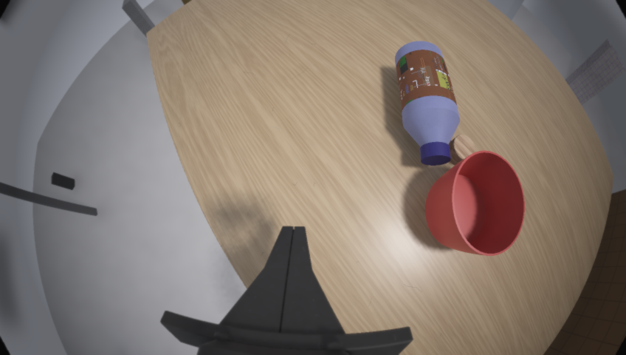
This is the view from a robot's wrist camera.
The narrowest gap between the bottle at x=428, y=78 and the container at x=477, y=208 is 6 millimeters.
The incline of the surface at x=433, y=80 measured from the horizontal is 9 deg.
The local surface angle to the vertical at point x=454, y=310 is 90 deg.
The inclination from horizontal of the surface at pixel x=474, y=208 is 0 deg.
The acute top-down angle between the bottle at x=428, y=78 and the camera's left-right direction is 85 deg.
